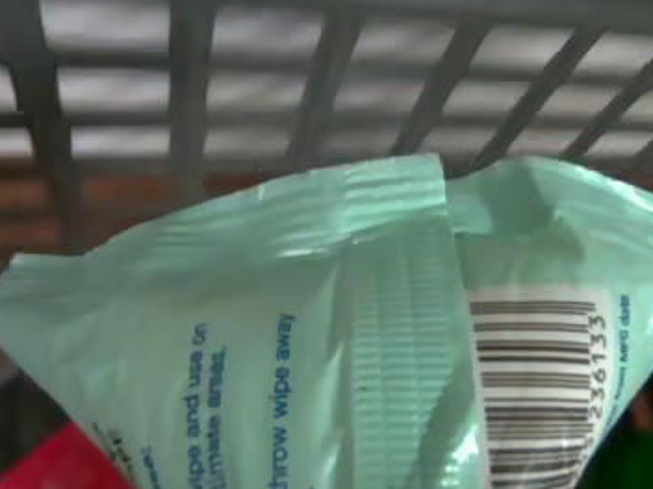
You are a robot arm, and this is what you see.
Measured from the camera, the lattice wall at x=342, y=84 is 7 inches away.
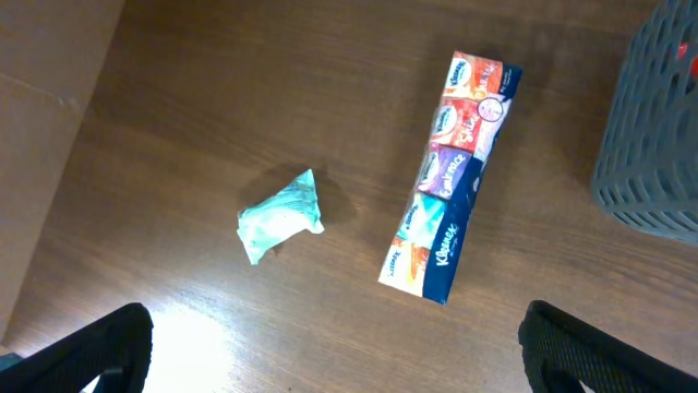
Measured from the camera, the crumpled teal wrapper at x=280, y=214 is 17 inches away.
